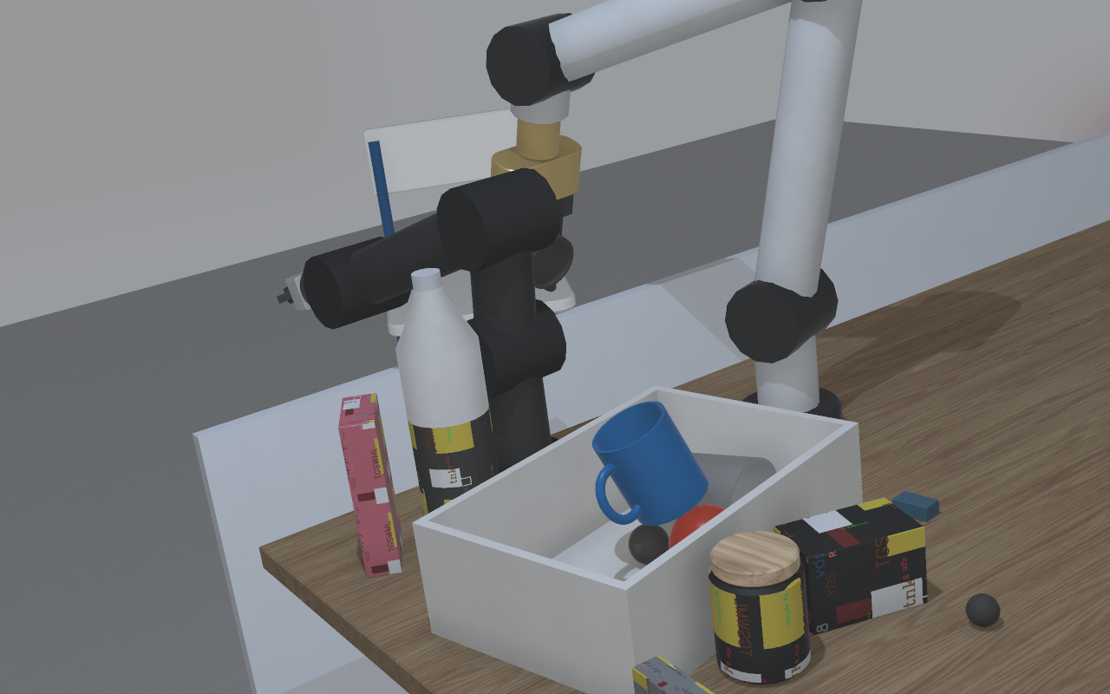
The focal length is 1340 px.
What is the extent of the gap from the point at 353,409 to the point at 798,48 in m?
0.615

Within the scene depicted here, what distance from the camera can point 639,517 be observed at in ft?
4.381

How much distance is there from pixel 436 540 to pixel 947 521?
0.535 m

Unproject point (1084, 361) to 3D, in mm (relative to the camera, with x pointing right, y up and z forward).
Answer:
(691, -19, 1750)

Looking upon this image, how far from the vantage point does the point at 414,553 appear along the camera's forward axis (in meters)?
1.475

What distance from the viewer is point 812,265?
61.19 inches

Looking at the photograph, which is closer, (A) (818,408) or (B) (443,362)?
(B) (443,362)

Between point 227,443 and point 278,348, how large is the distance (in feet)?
9.841

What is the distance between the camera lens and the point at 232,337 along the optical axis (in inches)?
186.54

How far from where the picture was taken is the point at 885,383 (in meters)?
1.763

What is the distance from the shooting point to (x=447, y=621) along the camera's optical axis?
1285mm

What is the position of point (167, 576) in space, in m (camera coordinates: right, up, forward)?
(-0.877, -0.520, 3.038)

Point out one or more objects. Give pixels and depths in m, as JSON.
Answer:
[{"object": "jar", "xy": [759, 607], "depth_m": 1.126}, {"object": "ball", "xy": [648, 543], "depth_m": 1.353}]

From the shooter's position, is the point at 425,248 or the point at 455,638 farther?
the point at 425,248

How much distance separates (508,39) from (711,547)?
0.718 m

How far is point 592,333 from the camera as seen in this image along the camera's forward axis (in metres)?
1.885

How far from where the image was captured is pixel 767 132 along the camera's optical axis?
7.036 metres
